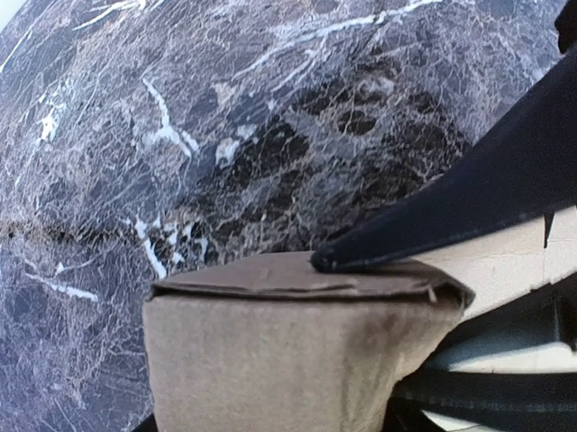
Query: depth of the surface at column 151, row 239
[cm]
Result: 16 cm.
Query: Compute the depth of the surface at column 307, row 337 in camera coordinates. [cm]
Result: 6 cm.
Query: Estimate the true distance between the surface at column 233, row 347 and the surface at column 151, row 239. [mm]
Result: 123 mm.
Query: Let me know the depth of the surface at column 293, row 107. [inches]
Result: 6 in.
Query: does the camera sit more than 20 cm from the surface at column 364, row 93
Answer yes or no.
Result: No.
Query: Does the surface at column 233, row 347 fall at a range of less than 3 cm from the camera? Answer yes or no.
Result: No.
